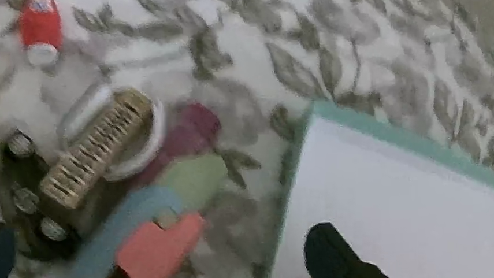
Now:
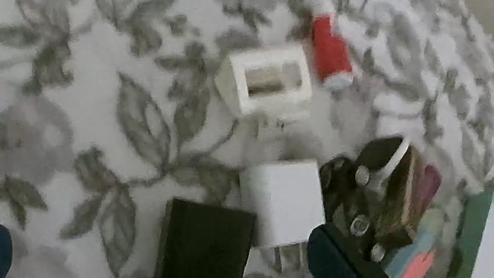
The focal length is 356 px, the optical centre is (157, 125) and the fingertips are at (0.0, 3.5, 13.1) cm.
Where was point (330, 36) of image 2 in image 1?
[30, 15]
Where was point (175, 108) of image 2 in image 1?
out of view
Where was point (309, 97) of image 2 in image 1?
out of view
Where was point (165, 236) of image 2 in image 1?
out of view
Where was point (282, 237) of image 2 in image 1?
out of view
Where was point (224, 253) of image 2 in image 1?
out of view
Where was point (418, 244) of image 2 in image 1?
[140, 210]
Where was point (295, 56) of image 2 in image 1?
out of view
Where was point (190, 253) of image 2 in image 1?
out of view
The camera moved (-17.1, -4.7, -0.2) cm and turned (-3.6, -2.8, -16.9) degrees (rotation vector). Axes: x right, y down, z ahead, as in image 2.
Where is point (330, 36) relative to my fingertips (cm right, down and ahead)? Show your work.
In image 1: (30, 15)
Lens distortion: too large to triangulate
Estimated depth ≈ 22.4 cm
Right of the camera ≈ 12.2 cm
Down from the camera ≈ -6.3 cm
From the fingertips = (right, down, depth) − fingertips = (12.2, -6.3, 22.4) − (0.0, 3.5, 13.1) = (12.2, -9.8, 9.3) cm
Is that point where the fingertips would close? no
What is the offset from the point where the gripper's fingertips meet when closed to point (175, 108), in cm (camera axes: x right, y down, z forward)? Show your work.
In image 1: out of view, so can't triangulate
Estimated depth ≈ 20.8 cm
Right of the camera = (x − centre x) × depth / focal length = (175 − 157) × 20.8 / 356 = 1.1 cm
Down from the camera = (y − centre y) × depth / focal length = (108 − 125) × 20.8 / 356 = -1.0 cm
From the fingertips = (right, down, depth) − fingertips = (1.1, -1.0, 20.8) − (0.0, 3.5, 13.1) = (1.1, -4.5, 7.7) cm
Is that point where the fingertips would close? no
